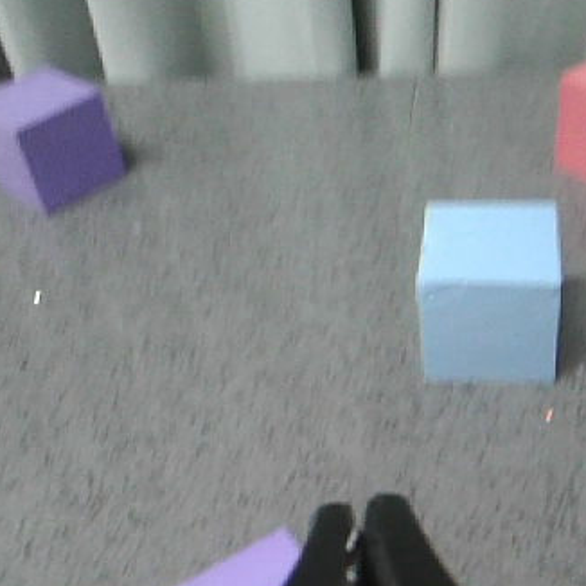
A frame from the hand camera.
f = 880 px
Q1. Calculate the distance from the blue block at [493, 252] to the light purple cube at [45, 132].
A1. 288 millimetres

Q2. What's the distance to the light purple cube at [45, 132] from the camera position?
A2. 518 millimetres

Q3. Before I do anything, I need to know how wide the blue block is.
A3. 59 millimetres

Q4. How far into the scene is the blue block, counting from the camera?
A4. 384 millimetres

